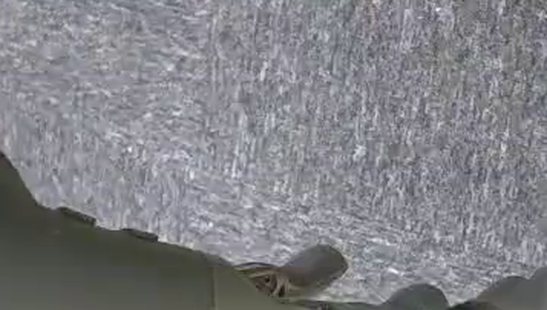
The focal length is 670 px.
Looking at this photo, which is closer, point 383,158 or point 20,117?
point 383,158

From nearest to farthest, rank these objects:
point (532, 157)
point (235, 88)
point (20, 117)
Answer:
point (532, 157) < point (235, 88) < point (20, 117)

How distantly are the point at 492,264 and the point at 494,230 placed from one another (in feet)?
0.114

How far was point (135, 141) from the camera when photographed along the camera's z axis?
2.892 ft

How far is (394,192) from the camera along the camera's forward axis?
0.690 metres

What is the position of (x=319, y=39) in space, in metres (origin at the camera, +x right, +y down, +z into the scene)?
(0.051, -0.125, 0.716)

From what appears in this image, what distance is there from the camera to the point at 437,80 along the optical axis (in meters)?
0.646

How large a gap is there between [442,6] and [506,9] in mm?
66

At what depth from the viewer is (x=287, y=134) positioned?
755 millimetres

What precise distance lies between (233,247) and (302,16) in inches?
11.29

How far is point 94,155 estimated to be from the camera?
3.033 feet

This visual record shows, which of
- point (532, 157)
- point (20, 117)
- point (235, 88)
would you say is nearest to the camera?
point (532, 157)

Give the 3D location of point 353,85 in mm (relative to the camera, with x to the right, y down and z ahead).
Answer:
(86, -74, 700)

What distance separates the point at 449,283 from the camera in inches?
26.31

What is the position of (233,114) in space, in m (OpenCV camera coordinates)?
(-0.042, -0.047, 0.792)

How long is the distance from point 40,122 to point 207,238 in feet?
0.989

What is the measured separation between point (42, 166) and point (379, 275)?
50.9cm

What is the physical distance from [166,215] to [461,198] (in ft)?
1.268

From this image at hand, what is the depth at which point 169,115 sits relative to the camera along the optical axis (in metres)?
0.845

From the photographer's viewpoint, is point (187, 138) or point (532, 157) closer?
point (532, 157)

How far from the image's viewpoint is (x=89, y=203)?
0.942 meters

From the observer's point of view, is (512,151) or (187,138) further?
(187,138)

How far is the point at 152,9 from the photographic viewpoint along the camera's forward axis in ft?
2.750
